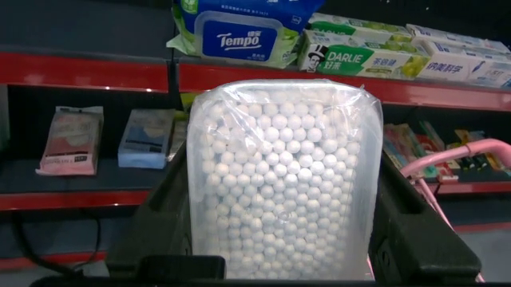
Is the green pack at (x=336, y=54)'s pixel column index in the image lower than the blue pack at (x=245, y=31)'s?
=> No
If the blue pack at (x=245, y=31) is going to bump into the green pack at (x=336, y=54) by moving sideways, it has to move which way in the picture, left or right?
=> Right
